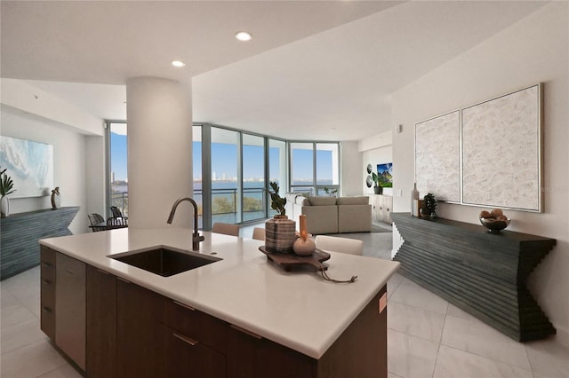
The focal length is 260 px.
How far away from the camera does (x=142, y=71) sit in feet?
8.83

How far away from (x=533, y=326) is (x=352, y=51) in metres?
3.03

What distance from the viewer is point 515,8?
2.20m

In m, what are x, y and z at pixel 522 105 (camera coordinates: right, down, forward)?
(2.10, -0.74, 2.33)

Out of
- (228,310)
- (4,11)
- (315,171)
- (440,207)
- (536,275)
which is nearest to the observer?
(228,310)

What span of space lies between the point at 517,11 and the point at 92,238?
400cm

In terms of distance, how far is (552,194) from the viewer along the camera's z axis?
2146 millimetres

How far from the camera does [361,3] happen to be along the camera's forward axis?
1705 millimetres

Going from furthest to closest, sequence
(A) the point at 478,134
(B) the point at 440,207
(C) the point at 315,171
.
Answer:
(C) the point at 315,171 → (B) the point at 440,207 → (A) the point at 478,134

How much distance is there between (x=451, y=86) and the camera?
3152mm

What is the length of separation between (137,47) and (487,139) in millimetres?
3384

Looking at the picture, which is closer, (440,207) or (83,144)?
(440,207)

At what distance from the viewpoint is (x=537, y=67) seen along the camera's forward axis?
2.24 meters

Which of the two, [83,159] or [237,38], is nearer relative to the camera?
[237,38]

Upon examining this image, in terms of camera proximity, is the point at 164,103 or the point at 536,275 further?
the point at 164,103

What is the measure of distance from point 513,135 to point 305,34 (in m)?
2.10

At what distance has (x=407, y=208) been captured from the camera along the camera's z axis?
4047 millimetres

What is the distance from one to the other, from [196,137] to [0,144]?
3463 millimetres

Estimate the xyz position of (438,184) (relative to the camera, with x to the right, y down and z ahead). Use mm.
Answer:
(1946, -62, 3328)

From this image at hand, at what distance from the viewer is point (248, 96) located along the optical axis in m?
4.52

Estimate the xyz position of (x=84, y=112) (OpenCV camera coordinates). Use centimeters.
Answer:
(-392, -150, 516)

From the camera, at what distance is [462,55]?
9.73ft

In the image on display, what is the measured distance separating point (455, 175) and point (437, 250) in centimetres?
90
